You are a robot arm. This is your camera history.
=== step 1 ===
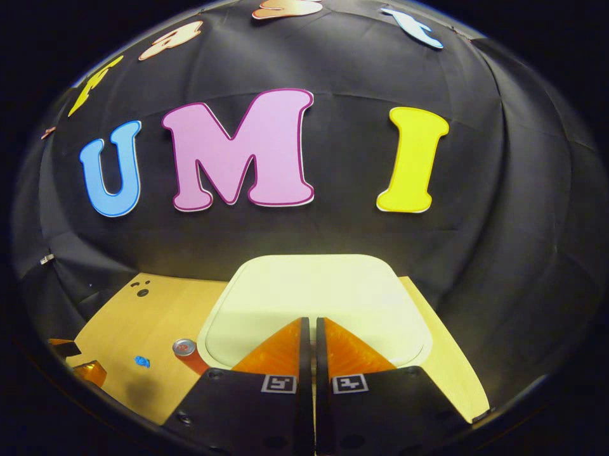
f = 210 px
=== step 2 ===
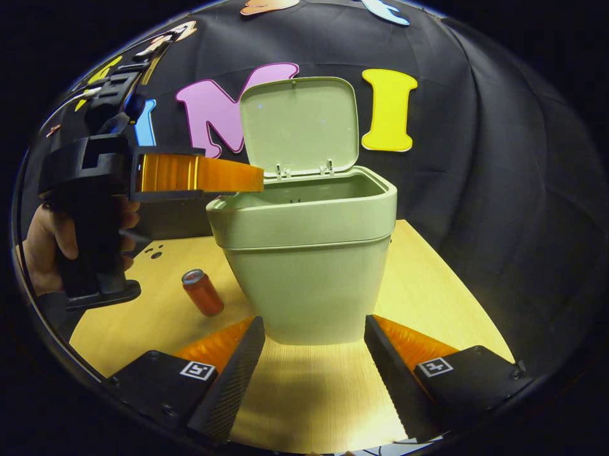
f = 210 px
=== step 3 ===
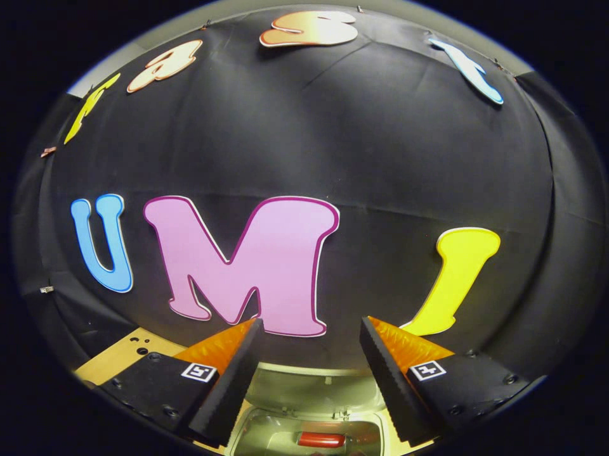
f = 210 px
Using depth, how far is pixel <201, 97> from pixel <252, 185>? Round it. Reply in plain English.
My estimate is 22 cm.
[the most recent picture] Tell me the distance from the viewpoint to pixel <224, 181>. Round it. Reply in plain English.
Its depth is about 28 cm.
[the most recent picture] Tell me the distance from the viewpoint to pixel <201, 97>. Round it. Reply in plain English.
The depth is 25 cm.
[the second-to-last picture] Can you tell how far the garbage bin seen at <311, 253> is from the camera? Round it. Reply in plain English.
Approximately 18 cm.
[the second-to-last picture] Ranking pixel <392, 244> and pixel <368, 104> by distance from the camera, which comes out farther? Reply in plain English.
Pixel <392, 244> is more distant.
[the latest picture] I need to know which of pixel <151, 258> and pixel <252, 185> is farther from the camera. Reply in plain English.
Pixel <151, 258>.
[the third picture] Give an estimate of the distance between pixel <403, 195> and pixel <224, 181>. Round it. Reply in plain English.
About 26 cm.
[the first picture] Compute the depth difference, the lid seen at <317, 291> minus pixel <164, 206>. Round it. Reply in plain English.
Looks like -24 cm.
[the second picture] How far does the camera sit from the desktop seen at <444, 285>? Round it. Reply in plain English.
Close to 36 cm.
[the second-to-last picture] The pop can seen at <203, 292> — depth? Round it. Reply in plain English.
Close to 36 cm.
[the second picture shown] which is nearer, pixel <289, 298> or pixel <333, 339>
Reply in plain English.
The nearer one is pixel <289, 298>.
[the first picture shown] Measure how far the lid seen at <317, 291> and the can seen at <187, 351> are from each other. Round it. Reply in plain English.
Looks like 30 cm.
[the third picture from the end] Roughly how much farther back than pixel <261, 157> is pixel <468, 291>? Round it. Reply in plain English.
The gap is 10 cm.
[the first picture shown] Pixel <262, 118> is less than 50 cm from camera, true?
yes
